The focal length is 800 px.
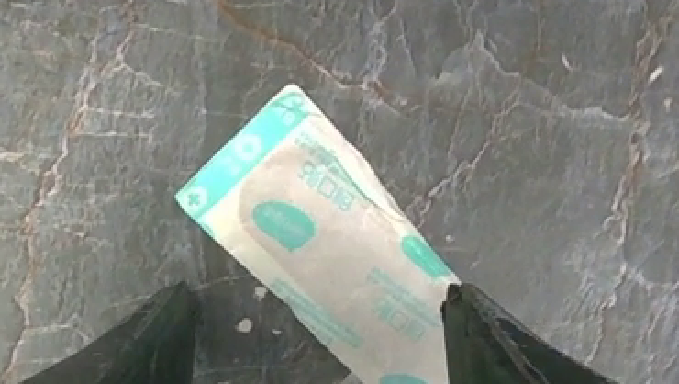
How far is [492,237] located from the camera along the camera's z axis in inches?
6.61

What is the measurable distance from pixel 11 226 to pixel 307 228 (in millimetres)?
55

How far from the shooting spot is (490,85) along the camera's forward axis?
16.3cm

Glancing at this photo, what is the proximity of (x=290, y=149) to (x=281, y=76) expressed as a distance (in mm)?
14

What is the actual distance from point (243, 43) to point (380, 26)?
0.027 m

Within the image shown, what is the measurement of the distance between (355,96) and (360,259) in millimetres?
32

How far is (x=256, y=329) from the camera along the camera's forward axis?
15.8 cm

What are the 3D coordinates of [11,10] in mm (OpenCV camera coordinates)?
(-58, -32, 139)

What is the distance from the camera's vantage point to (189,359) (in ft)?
0.453

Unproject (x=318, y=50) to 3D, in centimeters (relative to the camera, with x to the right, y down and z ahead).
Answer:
(-0.4, -2.7, 15.4)

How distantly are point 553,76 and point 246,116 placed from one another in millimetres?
65

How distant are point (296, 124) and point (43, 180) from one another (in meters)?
0.048

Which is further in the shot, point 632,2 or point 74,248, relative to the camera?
point 632,2

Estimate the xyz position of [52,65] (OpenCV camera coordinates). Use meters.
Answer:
(-0.052, -0.023, 0.142)

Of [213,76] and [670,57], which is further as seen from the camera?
[670,57]

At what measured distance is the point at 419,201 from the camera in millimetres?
163

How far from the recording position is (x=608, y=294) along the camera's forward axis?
17.7 cm

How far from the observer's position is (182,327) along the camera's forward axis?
0.427 feet

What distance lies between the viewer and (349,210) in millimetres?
157

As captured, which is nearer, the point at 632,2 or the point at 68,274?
the point at 68,274

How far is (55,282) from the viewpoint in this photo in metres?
0.147
